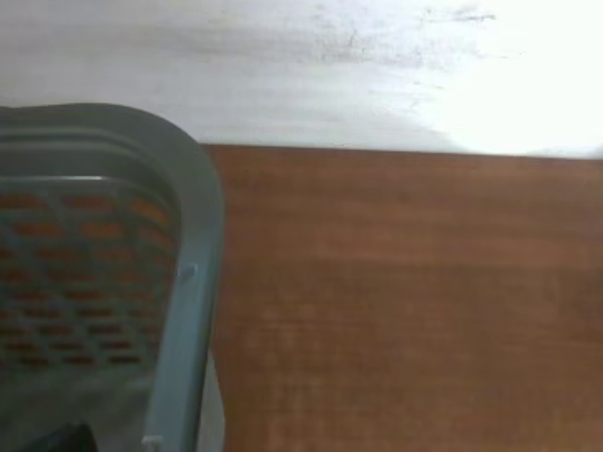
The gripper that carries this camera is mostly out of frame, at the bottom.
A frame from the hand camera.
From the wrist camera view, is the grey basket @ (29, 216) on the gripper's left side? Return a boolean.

True

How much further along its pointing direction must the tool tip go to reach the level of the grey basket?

189mm

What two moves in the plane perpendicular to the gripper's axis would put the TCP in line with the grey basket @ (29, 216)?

Left: 177mm, down: 31mm

